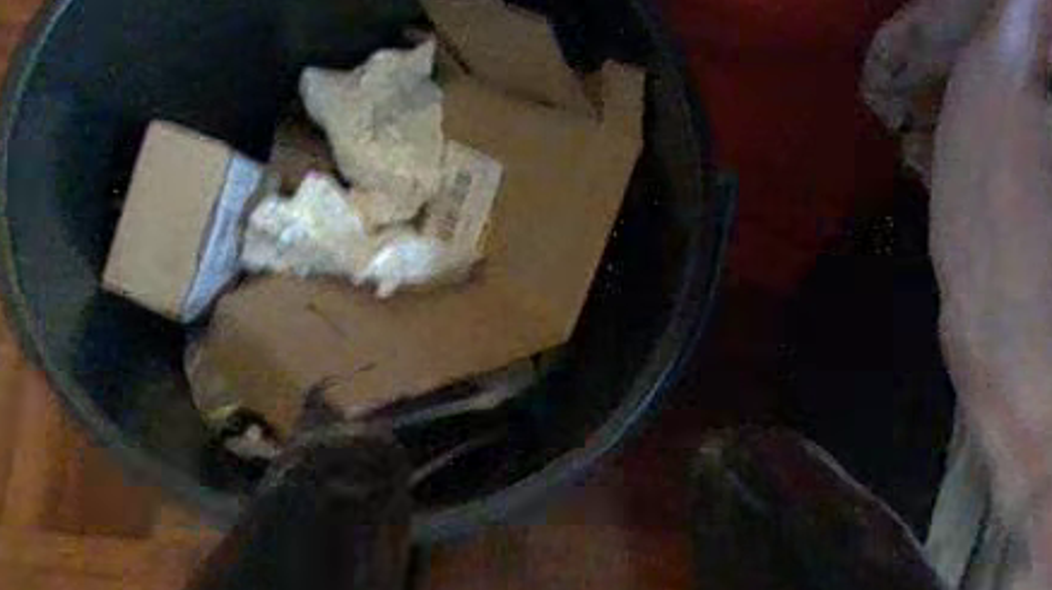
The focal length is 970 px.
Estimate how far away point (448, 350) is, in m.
0.449
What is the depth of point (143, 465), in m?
0.367
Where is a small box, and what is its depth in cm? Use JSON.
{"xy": [176, 220], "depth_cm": 44.1}
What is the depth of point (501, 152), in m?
0.492
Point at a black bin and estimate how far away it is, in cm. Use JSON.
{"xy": [78, 347], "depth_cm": 39.3}
